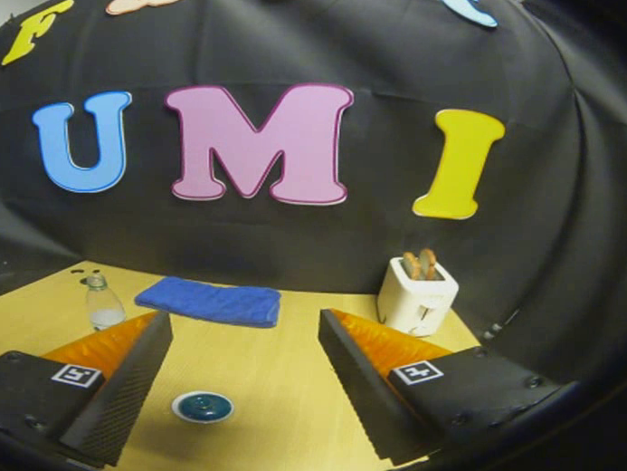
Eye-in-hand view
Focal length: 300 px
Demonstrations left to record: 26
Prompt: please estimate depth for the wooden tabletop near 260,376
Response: About 18.8 inches.

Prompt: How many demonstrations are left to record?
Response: 26 demonstrations

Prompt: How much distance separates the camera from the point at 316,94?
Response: About 20.9 inches.

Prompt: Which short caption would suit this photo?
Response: A gripper reaches over a table beneath colourful letters on a black backdrop.

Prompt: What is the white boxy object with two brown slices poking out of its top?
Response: It is a toaster with slices of bread in it.

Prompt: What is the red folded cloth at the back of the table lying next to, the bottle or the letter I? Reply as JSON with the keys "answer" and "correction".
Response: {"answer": "the bottle", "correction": "The folded cloth is blue, not red."}

